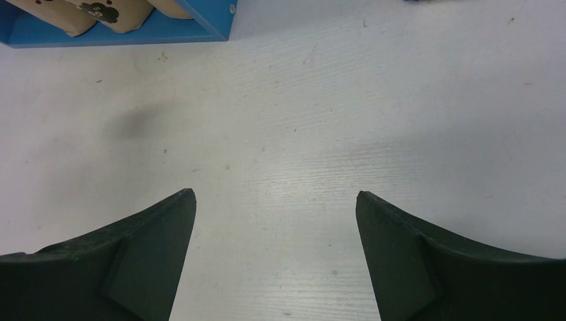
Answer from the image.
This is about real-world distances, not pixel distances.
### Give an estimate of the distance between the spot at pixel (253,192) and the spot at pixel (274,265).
7.1 cm

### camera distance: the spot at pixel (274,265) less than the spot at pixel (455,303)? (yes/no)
no

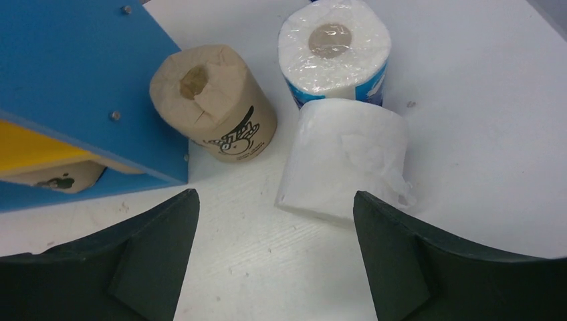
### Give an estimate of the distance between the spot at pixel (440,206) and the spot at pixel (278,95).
23.5 cm

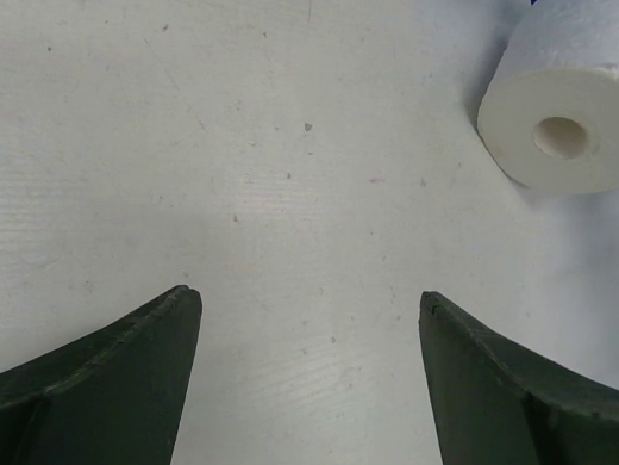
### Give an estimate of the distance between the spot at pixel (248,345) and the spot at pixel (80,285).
7.9 cm

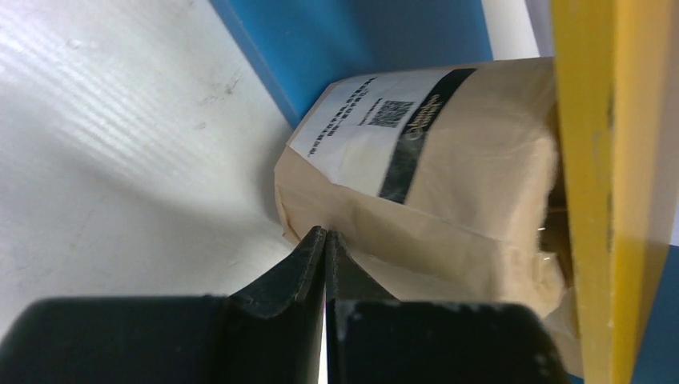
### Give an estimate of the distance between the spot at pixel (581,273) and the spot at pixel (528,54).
31.9 cm

